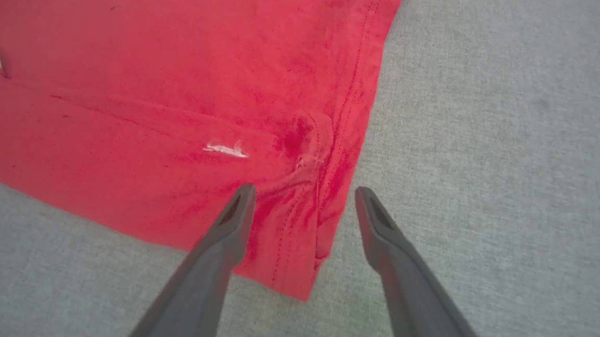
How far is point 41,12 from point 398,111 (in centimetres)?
29.5

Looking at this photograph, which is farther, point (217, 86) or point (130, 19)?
point (130, 19)

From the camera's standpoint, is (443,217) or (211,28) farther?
(211,28)

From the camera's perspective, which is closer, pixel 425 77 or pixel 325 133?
pixel 325 133

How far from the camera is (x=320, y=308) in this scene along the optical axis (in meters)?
0.12

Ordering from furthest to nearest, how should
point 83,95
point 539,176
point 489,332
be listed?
point 83,95, point 539,176, point 489,332

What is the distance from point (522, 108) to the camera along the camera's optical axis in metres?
0.15

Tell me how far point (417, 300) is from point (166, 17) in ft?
0.74

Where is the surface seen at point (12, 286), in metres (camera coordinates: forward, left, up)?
(0.129, 0.161, -0.066)

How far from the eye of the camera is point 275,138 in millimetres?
146

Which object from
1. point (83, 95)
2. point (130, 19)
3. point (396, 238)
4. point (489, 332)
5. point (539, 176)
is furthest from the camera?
point (130, 19)

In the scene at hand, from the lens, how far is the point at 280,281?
0.408 ft

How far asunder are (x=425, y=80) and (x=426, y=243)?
3.93 inches

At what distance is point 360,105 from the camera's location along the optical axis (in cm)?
15.2

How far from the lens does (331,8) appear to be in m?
0.18

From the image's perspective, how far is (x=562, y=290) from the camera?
11.9 cm

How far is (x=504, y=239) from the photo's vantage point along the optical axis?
0.420 ft

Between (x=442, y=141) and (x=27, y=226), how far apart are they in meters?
0.25

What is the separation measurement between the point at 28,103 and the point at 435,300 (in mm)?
249

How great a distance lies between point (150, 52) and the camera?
171 mm

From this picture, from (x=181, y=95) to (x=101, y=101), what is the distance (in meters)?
0.05

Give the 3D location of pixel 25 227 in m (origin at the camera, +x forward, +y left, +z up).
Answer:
(0.138, 0.161, -0.035)

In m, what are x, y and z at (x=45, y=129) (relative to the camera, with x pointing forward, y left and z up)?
(0.153, 0.163, 0.025)
